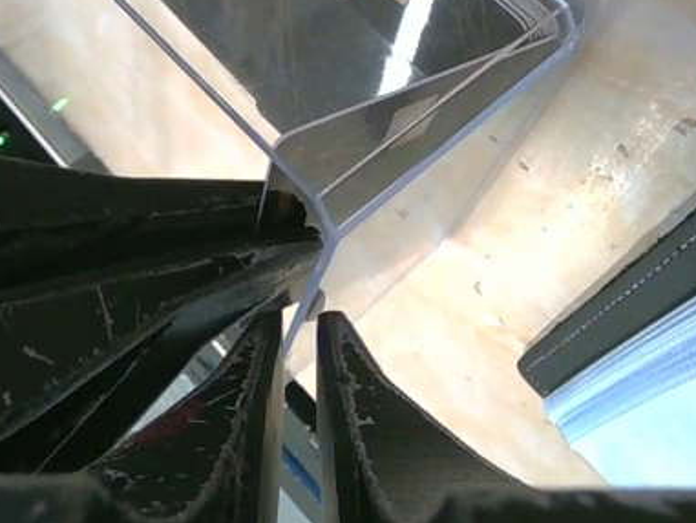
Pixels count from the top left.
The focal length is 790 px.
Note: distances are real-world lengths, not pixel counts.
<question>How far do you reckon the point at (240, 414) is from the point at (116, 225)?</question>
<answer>Straight line: 3.8 cm.</answer>
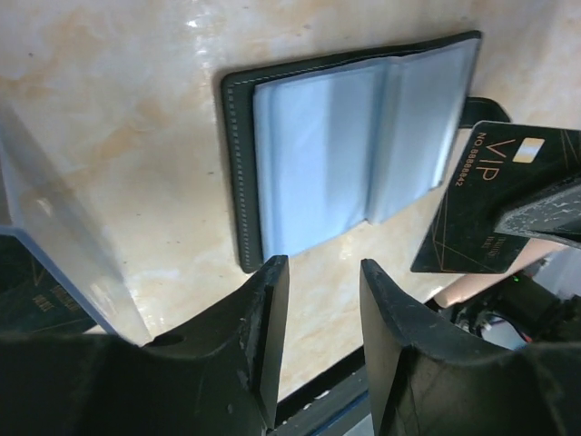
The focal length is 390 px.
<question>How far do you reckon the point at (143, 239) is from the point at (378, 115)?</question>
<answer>Straight line: 12.3 cm.</answer>
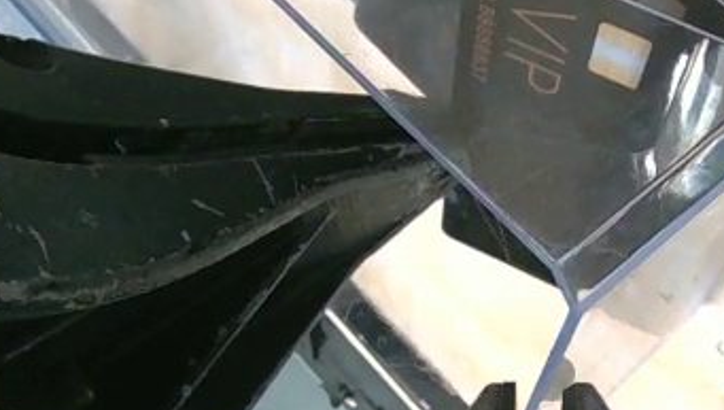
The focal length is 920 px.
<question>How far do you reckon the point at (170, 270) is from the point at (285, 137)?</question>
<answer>Straight line: 3.9 cm.</answer>
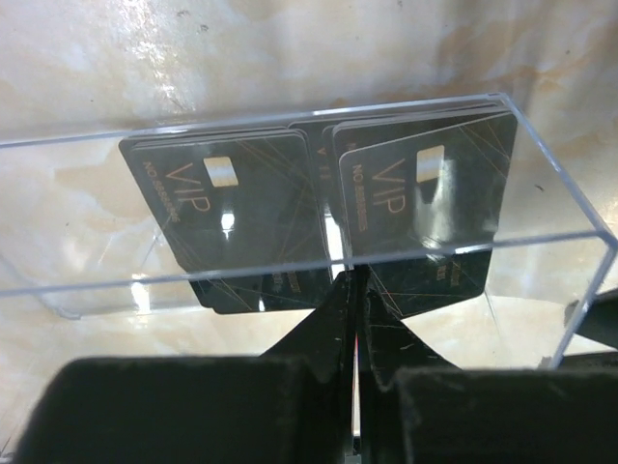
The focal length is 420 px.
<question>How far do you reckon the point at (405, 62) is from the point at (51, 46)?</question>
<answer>Straight line: 9.6 cm.</answer>
